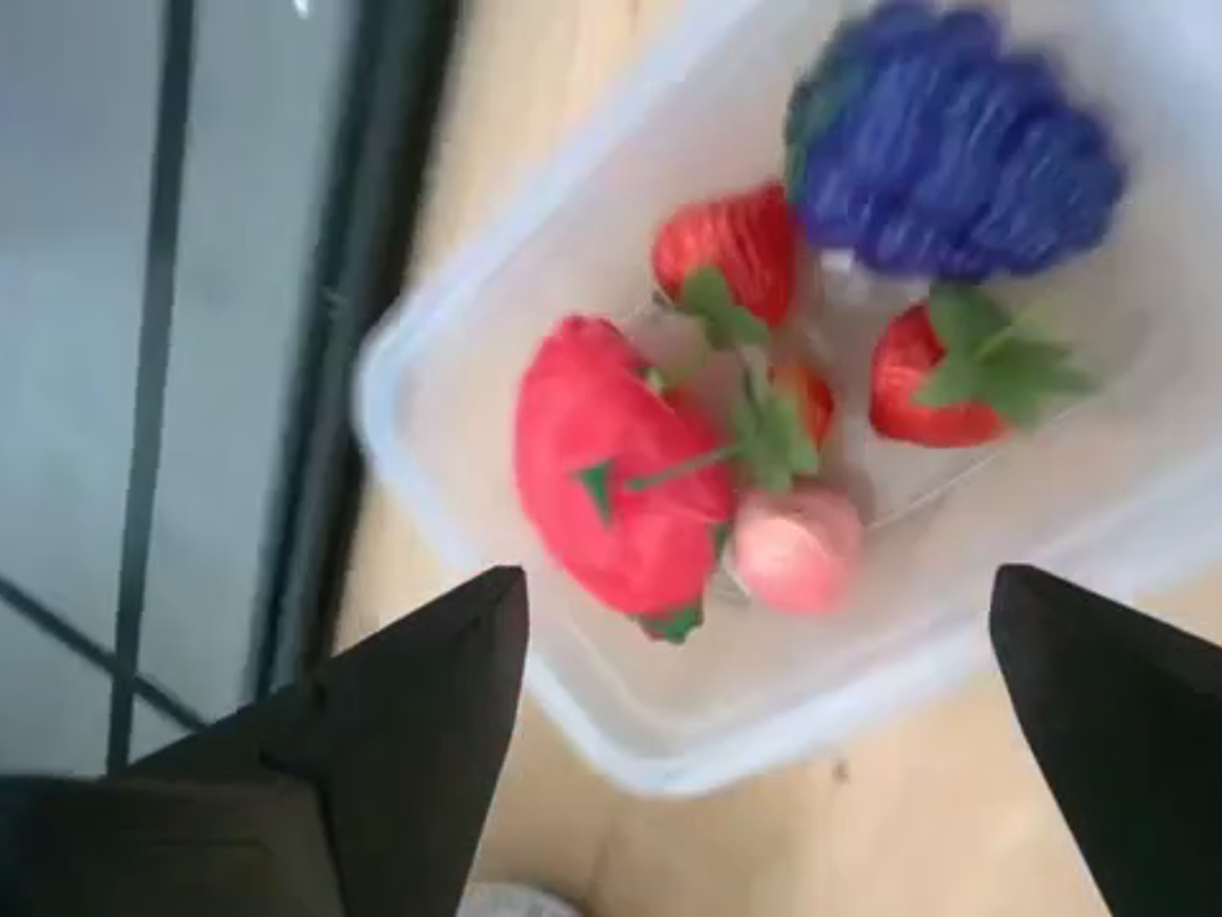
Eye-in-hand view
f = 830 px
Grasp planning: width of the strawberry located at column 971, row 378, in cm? Approx. 3.4 cm
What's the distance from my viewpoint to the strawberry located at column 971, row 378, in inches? Approx. 6.1 in
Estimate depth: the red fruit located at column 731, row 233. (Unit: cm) Approx. 16.9 cm
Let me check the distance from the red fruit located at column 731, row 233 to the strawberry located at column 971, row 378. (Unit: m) Approx. 0.056 m
